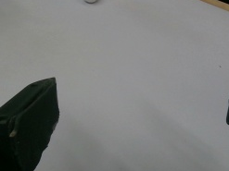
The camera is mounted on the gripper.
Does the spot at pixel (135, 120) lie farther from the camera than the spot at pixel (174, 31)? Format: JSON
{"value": false}
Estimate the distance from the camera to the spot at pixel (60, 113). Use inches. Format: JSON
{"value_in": 7.2}
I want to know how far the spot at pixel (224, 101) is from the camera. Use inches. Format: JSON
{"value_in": 8.1}
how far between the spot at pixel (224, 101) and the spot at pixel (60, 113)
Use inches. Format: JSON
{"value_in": 6.5}
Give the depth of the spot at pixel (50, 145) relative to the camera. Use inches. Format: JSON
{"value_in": 6.3}
